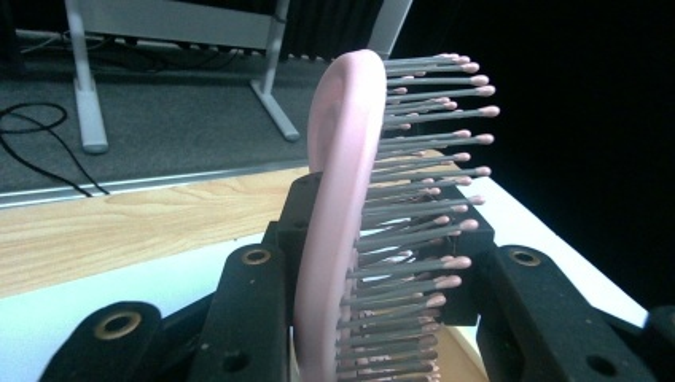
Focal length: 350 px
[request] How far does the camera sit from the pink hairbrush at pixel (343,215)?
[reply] 64 mm
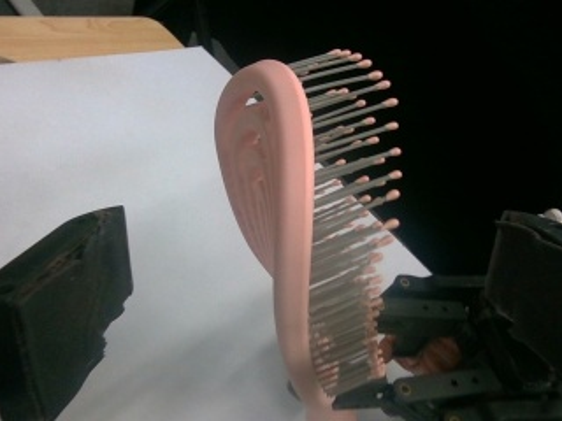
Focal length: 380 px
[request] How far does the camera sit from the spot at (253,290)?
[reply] 321 mm
